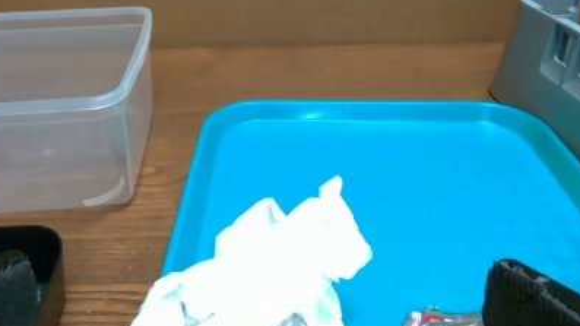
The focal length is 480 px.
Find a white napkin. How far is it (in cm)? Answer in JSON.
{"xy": [257, 291], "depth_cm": 24.0}
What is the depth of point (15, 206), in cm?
35.5
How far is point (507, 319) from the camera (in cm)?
8.8
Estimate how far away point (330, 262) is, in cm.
24.3
